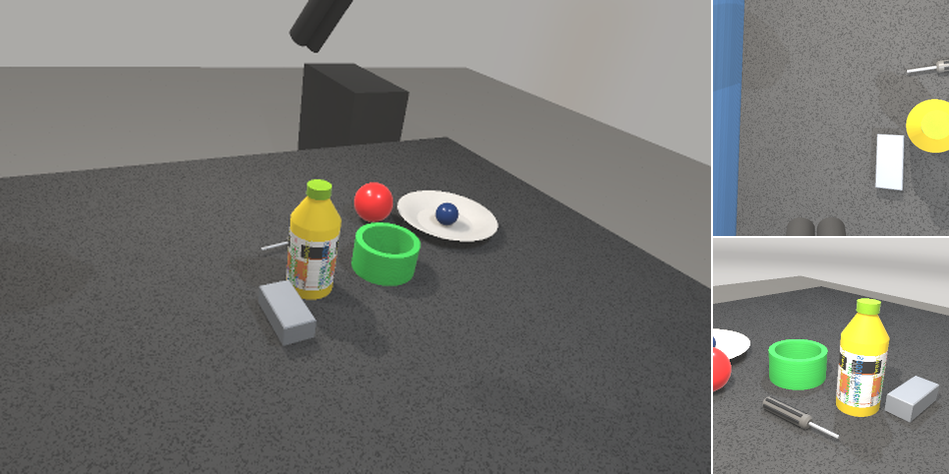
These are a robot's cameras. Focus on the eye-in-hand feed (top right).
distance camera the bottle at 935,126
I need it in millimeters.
281 mm
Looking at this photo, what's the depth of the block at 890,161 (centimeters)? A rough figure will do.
41 cm
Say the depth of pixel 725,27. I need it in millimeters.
539 mm
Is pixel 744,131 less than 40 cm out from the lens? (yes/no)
no
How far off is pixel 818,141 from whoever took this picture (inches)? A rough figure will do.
19 in
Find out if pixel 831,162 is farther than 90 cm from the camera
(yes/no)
no
